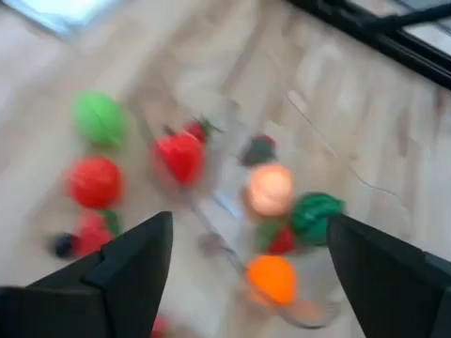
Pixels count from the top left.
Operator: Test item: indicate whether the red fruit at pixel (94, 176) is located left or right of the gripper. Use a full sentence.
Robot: For alignment with the red fruit at pixel (94, 176), the direction of travel is left.
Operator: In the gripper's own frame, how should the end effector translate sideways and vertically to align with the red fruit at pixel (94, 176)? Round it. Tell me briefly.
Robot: Shift 14 centimetres left and 5 centimetres down.
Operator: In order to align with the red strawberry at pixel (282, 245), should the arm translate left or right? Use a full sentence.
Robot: In the photo, the red strawberry at pixel (282, 245) is found to the right of the gripper.
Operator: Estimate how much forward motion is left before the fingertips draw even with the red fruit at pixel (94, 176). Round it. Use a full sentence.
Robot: Only counting the approach direction, the red fruit at pixel (94, 176) is forward of the fingertip plane by 18 centimetres.
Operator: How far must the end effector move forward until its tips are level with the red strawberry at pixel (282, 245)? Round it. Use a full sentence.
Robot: The approach-axis offset between the TCP and the red strawberry at pixel (282, 245) is 19 centimetres.
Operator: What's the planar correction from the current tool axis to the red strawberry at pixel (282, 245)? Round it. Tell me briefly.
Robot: It's 5 centimetres right and 13 centimetres down.
